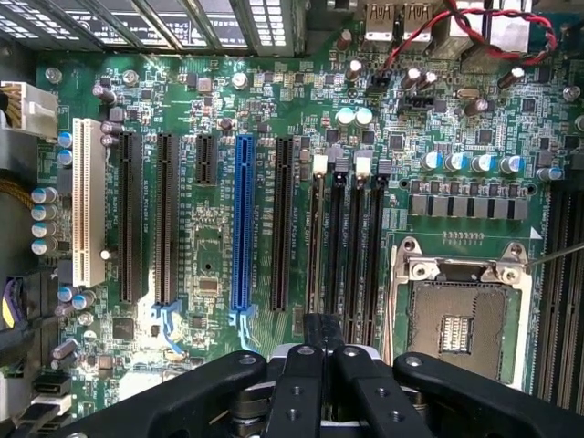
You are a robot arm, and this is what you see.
### What distance separates the thin strip at x=316, y=237 from the square silver processor socket at x=456, y=319? Round it.
9 centimetres.

### What distance separates the white latch at x=319, y=166 from the motherboard at x=206, y=264? Round it.
8 centimetres.

### What distance separates the spot at pixel x=455, y=184 from the blue socket at x=243, y=219? Round it.
11 centimetres.

### What distance separates the spot at pixel x=54, y=363 from the spot at pixel x=386, y=346? Round it.
18 centimetres.

